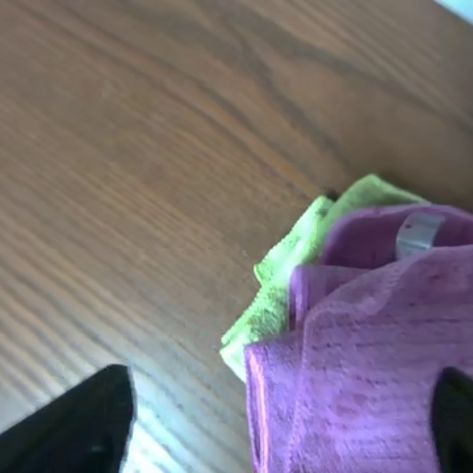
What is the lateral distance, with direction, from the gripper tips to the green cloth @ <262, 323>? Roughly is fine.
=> 7 millimetres to the left.
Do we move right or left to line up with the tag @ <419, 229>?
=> Right.
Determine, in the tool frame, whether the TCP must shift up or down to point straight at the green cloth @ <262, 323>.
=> Down.
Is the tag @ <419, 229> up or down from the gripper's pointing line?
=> Down.
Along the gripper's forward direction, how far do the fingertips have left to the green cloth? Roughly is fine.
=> 103 millimetres.
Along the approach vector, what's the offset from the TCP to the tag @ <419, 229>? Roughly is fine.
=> 132 millimetres.
